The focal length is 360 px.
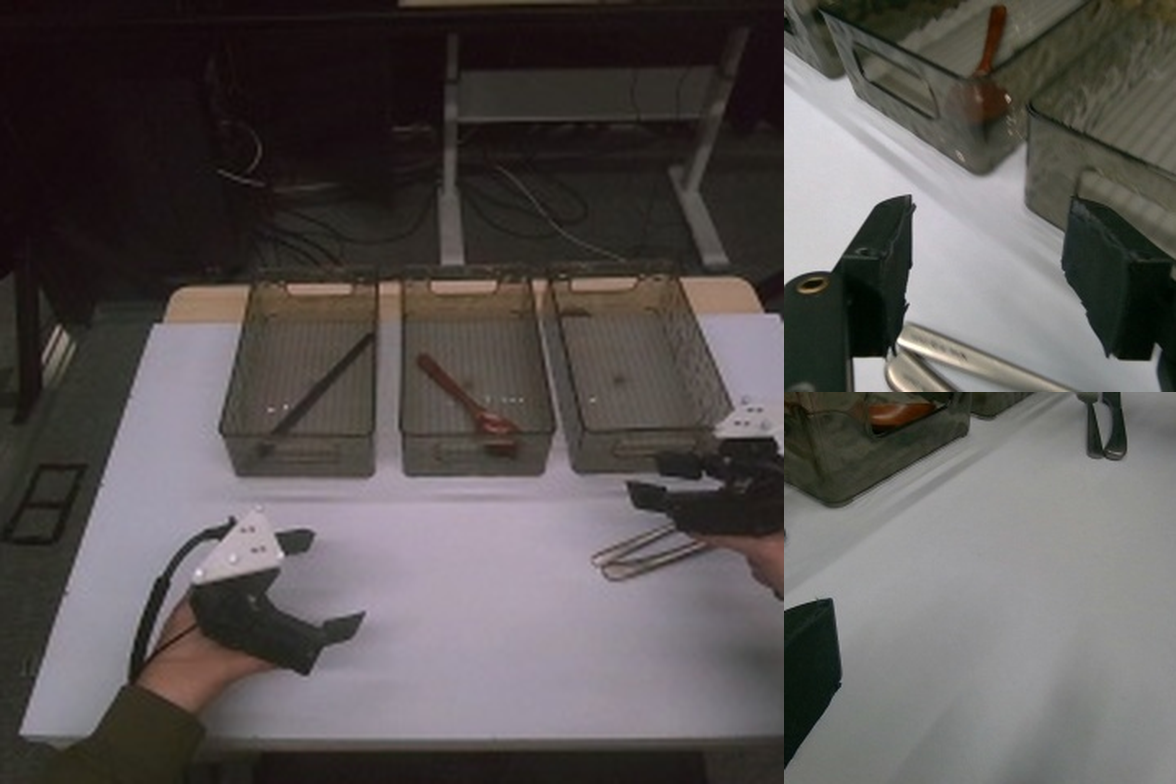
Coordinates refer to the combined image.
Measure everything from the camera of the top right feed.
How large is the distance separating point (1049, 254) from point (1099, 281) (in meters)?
0.121

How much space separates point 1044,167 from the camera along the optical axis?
0.180m

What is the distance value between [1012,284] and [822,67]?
0.836 ft

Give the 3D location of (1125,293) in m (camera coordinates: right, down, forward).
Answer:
(0.029, 0.019, 0.072)

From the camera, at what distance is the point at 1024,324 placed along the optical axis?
0.179 m

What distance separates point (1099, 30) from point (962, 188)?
0.465 feet

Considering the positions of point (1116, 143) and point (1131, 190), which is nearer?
point (1131, 190)

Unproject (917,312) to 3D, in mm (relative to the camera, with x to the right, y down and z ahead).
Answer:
(-33, 62, 185)

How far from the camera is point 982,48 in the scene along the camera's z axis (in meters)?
0.325

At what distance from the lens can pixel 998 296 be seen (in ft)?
0.617

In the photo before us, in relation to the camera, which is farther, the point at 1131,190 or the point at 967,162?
the point at 967,162

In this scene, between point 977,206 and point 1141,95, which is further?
point 1141,95

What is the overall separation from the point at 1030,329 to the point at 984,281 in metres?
0.034

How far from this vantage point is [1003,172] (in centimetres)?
23.7

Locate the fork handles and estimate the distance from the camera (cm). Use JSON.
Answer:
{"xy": [967, 359], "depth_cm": 16.8}

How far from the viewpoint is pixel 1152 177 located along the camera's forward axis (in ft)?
0.456

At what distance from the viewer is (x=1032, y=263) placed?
0.198 m

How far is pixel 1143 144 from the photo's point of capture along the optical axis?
9.61 inches
